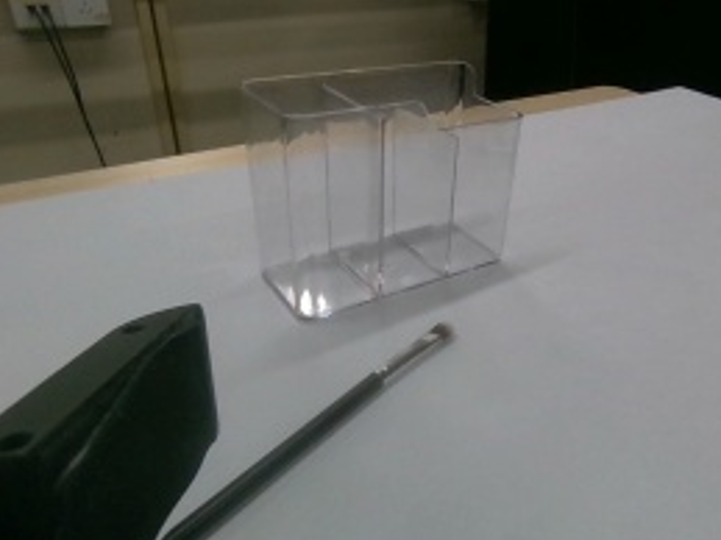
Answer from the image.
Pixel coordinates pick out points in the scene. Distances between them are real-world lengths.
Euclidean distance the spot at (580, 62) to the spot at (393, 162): 56.9 inches
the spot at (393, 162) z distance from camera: 10.7 inches
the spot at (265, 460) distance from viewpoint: 8.6 inches
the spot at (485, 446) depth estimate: 8.8 inches
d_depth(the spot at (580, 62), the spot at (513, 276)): 46.8 inches
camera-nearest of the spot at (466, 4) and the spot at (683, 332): the spot at (683, 332)
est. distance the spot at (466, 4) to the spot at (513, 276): 66.6 inches
